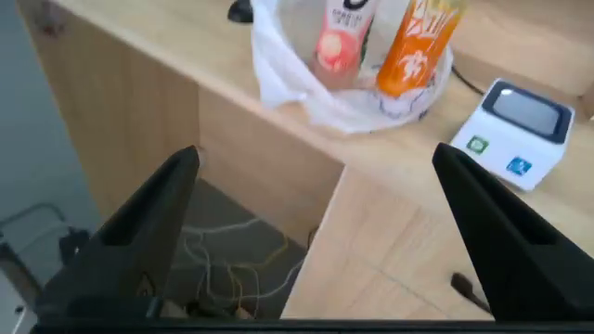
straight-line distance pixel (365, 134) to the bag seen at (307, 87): 3.3 inches
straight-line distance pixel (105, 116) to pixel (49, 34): 10.7 inches
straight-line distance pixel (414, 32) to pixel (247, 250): 42.3 inches
